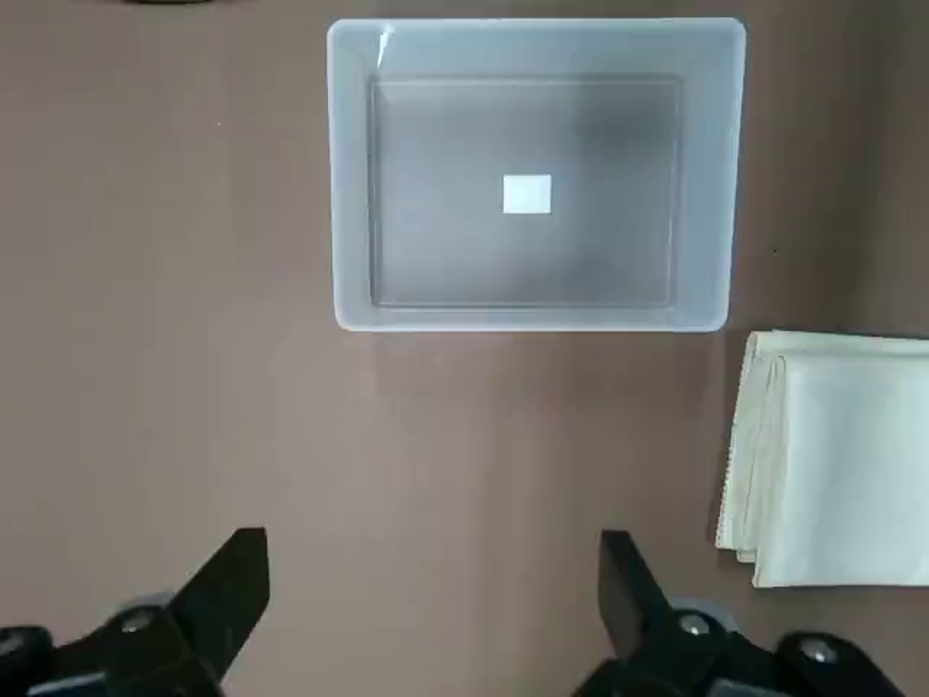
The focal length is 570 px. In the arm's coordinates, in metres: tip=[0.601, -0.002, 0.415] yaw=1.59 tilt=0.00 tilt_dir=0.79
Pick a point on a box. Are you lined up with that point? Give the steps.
Box: pixel (529, 315)
Where the gripper would land: (464, 353)
Error right in the picture ≈ 0.061 m
Error up in the picture ≈ 0.040 m
Picture right, in the arm's axes = (cos(yaw), sin(yaw)) = (cos(1.59), sin(1.59)) = (-0.019, 1.000)
Picture up, in the arm's axes = (-sin(yaw), cos(yaw)) = (-1.000, -0.019)
Move = error right * picture right + error up * picture up = 0.061 * (-0.019, 1.000) + 0.040 * (-1.000, -0.019) = (-0.041, 0.060) m
Goal = tip + move = (0.601, -0.002) + (-0.041, 0.060) = (0.560, 0.058) m
Length of the move = sqrt((-0.041)^2 + 0.060^2) = 0.073 m
Lined up (within 0.02 m)? 0.073 >= 0.02, so no
